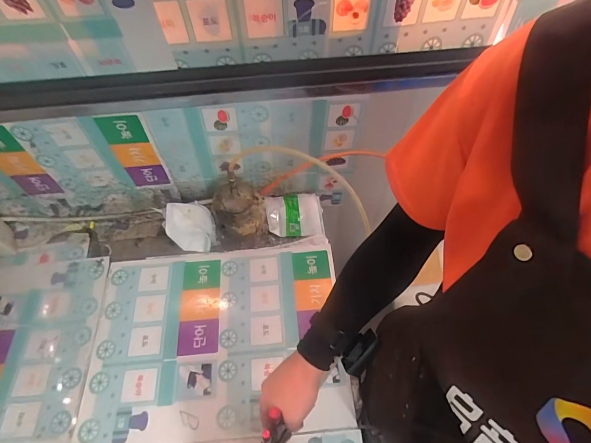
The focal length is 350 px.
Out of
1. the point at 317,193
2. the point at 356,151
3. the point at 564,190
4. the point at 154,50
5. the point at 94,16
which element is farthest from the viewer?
the point at 317,193

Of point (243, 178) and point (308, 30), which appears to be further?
point (243, 178)

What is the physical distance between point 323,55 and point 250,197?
0.341 meters

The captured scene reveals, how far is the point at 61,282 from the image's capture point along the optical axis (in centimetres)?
83.0

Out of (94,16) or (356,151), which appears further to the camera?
(356,151)

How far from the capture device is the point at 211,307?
79.2 centimetres

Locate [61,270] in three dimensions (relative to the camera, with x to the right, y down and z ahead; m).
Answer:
(-0.565, 0.119, 0.844)

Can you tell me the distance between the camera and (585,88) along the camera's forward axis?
210 millimetres

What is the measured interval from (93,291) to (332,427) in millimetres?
602

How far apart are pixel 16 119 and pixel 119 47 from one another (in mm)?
284

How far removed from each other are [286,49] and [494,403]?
1.946 feet

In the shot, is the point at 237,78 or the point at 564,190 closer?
the point at 564,190

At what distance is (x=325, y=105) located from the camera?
735mm

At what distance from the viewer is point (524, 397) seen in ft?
0.974

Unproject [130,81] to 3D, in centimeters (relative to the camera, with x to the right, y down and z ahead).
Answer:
(-30.2, -25.6, 63.8)

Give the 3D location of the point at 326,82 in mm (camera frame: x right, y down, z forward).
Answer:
(61, -274, 685)

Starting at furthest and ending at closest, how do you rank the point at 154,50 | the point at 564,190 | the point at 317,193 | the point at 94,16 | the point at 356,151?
the point at 317,193 > the point at 356,151 > the point at 154,50 > the point at 94,16 > the point at 564,190

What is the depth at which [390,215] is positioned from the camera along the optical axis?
0.505 metres

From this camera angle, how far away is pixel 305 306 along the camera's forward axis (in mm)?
787

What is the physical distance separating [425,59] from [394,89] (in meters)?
0.078

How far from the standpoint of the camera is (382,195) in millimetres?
1006

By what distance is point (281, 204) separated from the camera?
928 millimetres

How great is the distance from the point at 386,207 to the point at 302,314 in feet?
1.488
